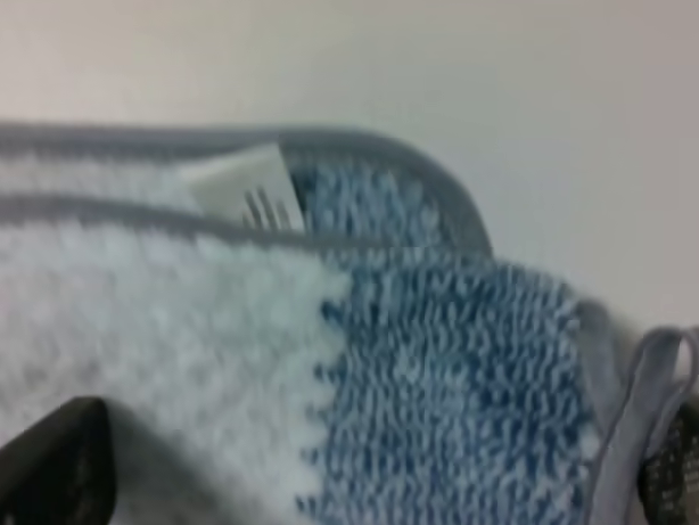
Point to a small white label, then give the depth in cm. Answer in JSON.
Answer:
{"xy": [244, 186], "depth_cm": 14.3}

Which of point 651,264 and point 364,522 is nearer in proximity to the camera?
point 364,522

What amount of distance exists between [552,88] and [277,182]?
0.210 feet

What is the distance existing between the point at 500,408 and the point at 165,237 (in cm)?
6.7

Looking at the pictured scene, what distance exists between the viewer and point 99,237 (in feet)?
0.418

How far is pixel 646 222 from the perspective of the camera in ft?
0.499

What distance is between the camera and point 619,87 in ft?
0.500

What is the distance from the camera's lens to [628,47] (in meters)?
0.152

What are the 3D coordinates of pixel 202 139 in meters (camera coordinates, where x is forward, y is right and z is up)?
(0.150, -0.032, 0.027)

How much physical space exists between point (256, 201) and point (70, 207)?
0.036 m

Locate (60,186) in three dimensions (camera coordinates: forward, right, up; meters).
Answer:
(0.144, -0.059, 0.016)

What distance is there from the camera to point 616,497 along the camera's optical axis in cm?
11.5

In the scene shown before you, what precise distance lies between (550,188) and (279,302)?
69 millimetres

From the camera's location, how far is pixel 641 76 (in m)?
0.152

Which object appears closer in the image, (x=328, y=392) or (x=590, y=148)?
(x=328, y=392)

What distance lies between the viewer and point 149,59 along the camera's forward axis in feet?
0.513

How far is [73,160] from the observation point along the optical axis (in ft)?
0.483
